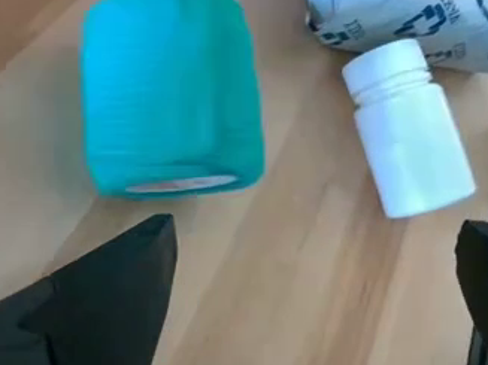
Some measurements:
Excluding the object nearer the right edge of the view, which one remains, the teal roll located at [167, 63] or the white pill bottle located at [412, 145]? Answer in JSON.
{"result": "the teal roll"}
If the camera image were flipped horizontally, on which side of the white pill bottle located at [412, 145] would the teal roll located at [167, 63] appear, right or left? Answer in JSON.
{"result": "right"}
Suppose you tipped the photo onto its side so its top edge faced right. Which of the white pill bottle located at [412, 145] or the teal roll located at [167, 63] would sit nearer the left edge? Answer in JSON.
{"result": "the white pill bottle"}
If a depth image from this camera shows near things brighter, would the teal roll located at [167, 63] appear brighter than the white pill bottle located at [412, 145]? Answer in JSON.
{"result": "yes"}
